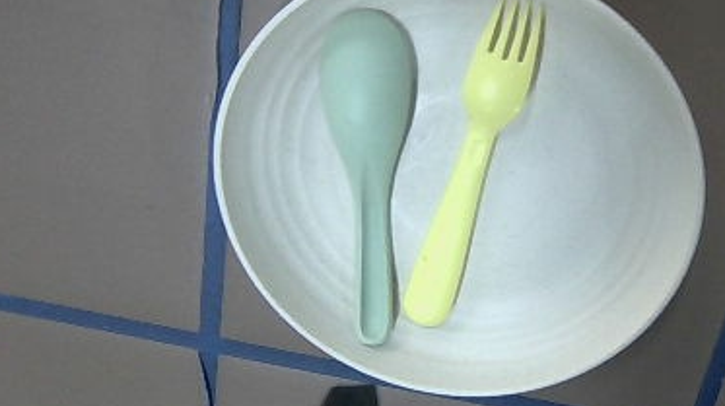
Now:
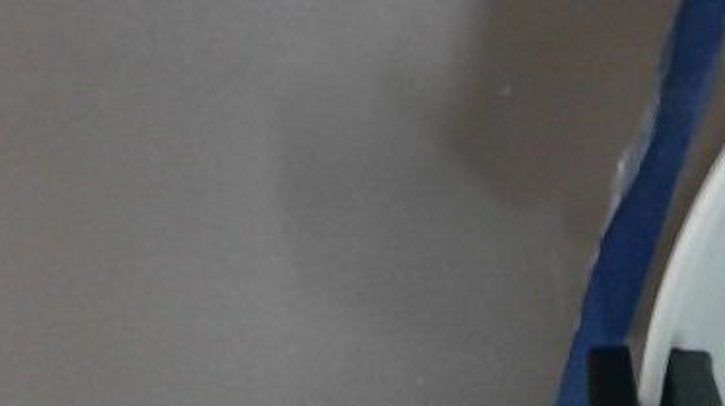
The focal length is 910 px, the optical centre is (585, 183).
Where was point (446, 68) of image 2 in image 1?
[144, 62]
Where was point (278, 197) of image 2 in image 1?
[87, 111]
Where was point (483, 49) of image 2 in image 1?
[156, 55]
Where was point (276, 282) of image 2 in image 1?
[89, 148]
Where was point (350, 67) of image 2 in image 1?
[109, 60]
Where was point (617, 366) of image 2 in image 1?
on the gripper
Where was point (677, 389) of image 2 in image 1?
on the gripper
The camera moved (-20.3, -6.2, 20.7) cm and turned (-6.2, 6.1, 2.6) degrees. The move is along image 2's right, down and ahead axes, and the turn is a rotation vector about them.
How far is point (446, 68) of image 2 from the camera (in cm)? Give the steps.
In image 1: (144, 62)
Lens distortion: small
Without the rotation = (144, 62) rotated by (6.2, -6.1, -2.6) degrees = (-1, -27)
Parallax in x = -1 - 446 = -447 px
Pixels from centre = -1 - 585 = -586 px
Depth = (focal length × move right - pixels from centre × move ahead) / parallax = (910 × (-20.3) - (-586) × 20.7) / (-447) = (-18473 - (-12130.2)) / (-447) = -6342.8 / (-447) = 14.2 cm
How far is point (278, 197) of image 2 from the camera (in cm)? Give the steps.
In image 1: (87, 111)
Lens distortion: small
Without the rotation = (87, 111) rotated by (6.2, -6.1, -2.6) degrees = (-61, 29)
Parallax in x = -61 - 278 = -339 px
Pixels from centre = -61 - 585 = -646 px
Depth = (focal length × move right - pixels from centre × move ahead) / parallax = (910 × (-20.3) - (-646) × 20.7) / (-339) = (-18473 - (-13372.2)) / (-339) = -5100.8 / (-339) = 15.0 cm
